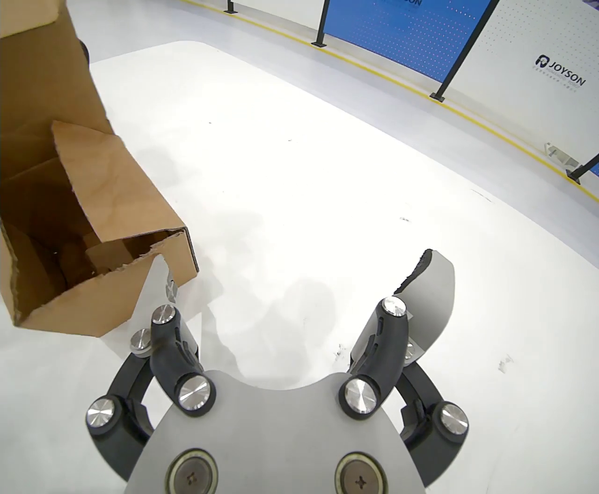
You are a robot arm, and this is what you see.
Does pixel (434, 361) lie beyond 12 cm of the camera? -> yes
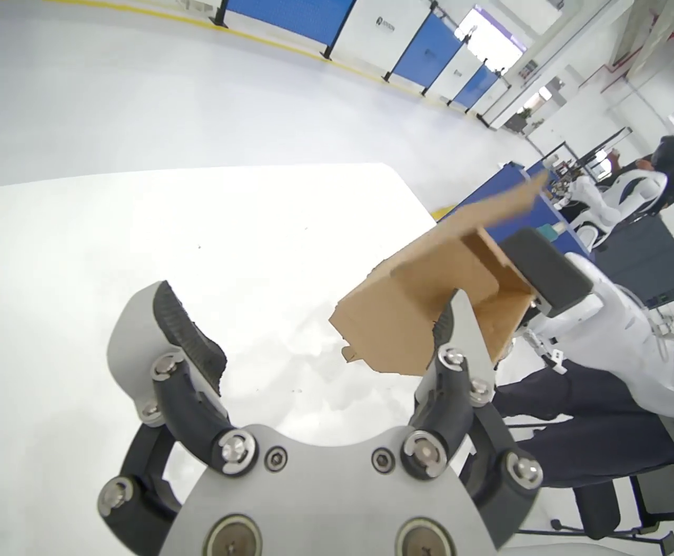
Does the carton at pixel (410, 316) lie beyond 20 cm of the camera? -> no
